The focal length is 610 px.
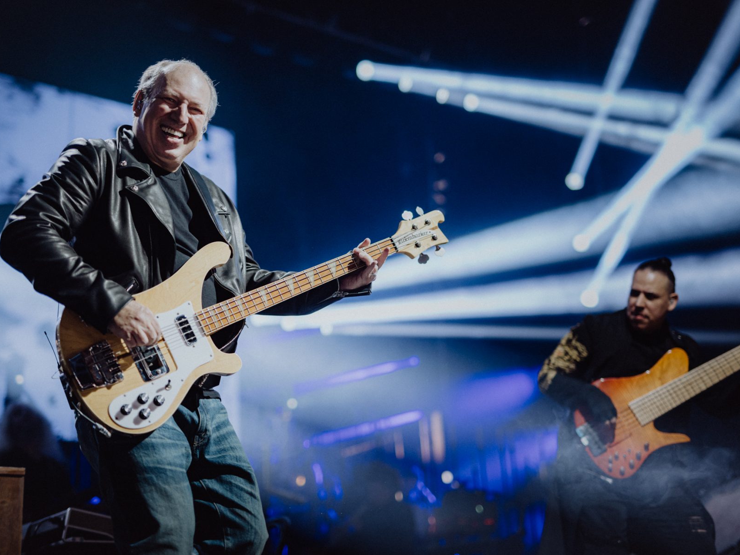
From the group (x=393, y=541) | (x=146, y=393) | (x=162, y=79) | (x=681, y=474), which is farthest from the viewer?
(x=393, y=541)

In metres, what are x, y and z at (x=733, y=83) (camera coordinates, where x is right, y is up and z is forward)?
(3.03, 1.62, 5.12)

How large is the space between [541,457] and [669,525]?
1.92 metres

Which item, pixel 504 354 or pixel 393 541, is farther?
pixel 504 354

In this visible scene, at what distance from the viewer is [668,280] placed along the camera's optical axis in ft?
12.7

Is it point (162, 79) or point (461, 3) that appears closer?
point (162, 79)

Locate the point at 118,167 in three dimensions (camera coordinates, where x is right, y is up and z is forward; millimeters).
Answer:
(-871, 380, 2084)

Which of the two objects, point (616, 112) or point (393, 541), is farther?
point (616, 112)

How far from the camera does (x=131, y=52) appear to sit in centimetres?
488

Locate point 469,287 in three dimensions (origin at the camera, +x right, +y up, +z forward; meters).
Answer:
(1.03, -0.10, 6.27)

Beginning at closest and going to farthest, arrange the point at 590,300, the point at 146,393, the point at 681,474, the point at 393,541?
the point at 146,393, the point at 681,474, the point at 393,541, the point at 590,300

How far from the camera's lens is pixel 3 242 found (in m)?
1.82

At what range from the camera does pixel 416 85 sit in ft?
21.2

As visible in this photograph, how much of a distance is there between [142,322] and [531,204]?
4.92 meters

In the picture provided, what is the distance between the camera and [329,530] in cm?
466

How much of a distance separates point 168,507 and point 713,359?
338 centimetres

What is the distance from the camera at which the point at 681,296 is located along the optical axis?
519cm

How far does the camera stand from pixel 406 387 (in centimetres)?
630

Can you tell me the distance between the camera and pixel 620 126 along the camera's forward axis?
5715 mm

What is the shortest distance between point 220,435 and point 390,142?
488 centimetres

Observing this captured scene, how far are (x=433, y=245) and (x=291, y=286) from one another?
28.8 inches

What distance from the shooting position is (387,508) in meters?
4.85

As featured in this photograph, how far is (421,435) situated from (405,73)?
3789 mm
